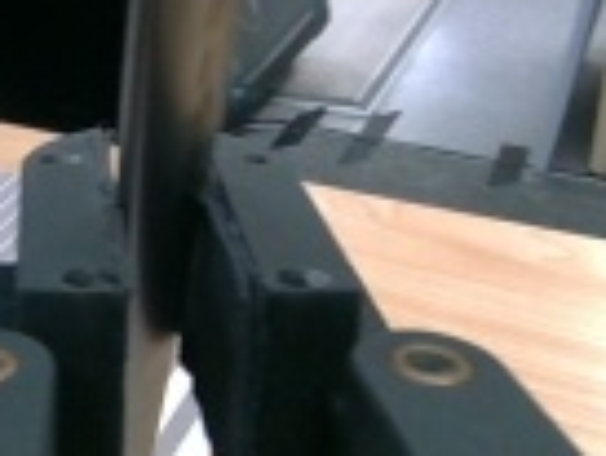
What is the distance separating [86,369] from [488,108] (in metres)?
1.986

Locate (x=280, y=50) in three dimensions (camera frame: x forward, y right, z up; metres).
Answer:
(2.028, -0.050, 0.368)

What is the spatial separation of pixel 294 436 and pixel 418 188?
1.710m

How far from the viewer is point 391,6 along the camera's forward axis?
7.981 feet

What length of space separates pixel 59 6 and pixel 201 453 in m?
1.252

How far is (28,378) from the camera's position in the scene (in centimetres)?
6.6

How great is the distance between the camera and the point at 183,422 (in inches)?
17.02

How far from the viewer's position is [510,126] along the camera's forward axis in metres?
1.956

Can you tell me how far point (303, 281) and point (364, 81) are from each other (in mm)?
2067

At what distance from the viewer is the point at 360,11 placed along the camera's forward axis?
2.423 meters

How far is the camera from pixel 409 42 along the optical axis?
2273mm

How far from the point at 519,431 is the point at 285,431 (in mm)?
19

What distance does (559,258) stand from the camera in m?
0.531

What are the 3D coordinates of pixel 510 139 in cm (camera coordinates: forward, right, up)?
(191.5, 36.9, 16.8)

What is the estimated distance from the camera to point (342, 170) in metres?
1.835

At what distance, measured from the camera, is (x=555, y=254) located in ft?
1.758

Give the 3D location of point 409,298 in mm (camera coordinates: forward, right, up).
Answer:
(506, 49, -34)

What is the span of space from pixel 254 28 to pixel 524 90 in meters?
0.561

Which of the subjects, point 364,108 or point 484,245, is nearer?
point 484,245
